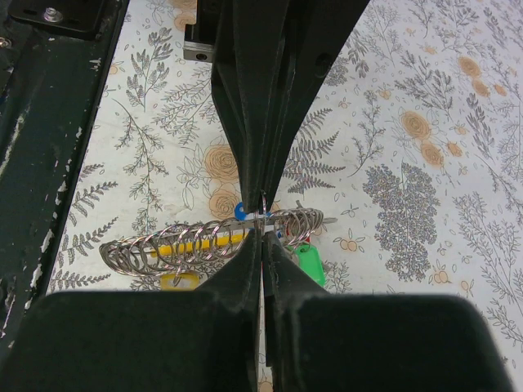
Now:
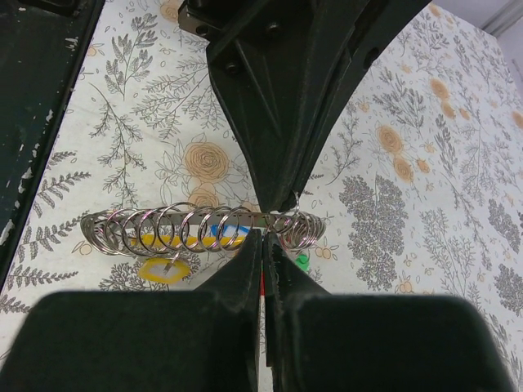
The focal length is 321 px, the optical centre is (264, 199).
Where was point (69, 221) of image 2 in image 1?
[101, 228]
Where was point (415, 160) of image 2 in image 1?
[445, 144]
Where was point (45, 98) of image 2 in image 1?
[74, 117]
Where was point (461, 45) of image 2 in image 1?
[493, 17]
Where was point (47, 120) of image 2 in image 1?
[77, 137]
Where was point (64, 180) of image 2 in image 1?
[95, 190]
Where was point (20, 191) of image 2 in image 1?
[57, 203]
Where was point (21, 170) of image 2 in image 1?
[57, 184]
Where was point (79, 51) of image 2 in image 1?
[102, 70]
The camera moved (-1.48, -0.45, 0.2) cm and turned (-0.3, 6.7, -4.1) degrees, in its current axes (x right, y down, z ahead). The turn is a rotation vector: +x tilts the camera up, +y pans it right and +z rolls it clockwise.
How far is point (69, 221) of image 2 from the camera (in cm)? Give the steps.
In image 1: (101, 228)
Lens distortion: small
Corrected for the turn = (101, 228) rotated by (0.3, -6.7, 4.1) degrees = (49, 214)
Shift in x = 49 - 69 = -20 px
Pixels from centre = 49 - 264 = -215 px
Depth = (focal length * move right - pixels from centre * move ahead) / shift = (321 * (-1.48) - (-215) * 0.2) / (-20) = (-475.08 - (-43)) / (-20) = -432.08 / (-20) = 21.6 cm
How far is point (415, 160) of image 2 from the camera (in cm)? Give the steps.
In image 1: (445, 144)
Lens distortion: small
Corrected for the turn = (445, 144) rotated by (0.3, -6.7, 4.1) degrees = (402, 156)
Shift in x = 402 - 415 = -13 px
Pixels from centre = 402 - 264 = 138 px
Depth = (focal length * move right - pixels from centre * move ahead) / shift = (321 * (-1.48) - 138 * 0.2) / (-13) = (-475.08 - 27.6) / (-13) = -502.68 / (-13) = 38.7 cm
